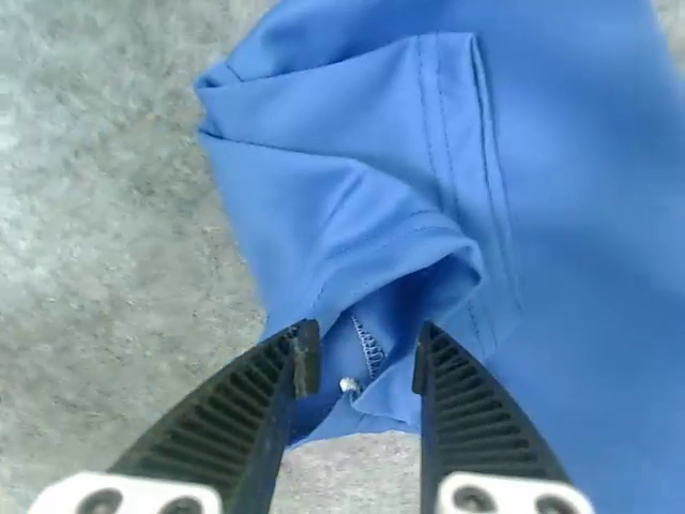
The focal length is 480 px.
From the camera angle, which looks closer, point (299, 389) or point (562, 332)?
point (299, 389)

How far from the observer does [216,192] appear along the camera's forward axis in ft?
0.552

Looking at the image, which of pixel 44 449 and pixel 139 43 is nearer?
pixel 139 43

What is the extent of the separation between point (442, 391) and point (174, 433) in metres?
0.054

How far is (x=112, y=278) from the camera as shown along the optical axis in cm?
18.0

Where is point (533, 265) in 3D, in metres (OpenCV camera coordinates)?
(0.063, 0.003, 0.169)

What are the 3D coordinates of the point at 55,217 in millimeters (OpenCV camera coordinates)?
(-105, -14, 171)

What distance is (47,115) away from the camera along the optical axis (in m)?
0.158

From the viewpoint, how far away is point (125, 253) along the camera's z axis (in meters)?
0.177

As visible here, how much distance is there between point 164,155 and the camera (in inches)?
6.44

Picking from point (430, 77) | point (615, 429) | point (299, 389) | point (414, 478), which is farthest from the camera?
point (414, 478)

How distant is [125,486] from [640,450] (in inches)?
8.06

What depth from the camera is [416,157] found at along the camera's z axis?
153mm

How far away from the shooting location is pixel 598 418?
0.635 ft

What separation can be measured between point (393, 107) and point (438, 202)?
0.033 meters

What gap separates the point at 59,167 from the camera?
0.539 ft

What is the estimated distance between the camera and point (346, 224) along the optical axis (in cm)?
15.1

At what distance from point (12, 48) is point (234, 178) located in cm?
8.1

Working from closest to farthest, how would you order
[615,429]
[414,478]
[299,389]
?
[299,389] < [615,429] < [414,478]

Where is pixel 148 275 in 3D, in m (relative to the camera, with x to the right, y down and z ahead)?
(-0.076, 0.007, 0.180)

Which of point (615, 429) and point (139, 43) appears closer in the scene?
point (139, 43)

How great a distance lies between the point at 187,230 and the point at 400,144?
8.2cm

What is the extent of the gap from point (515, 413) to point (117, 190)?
5.72 inches
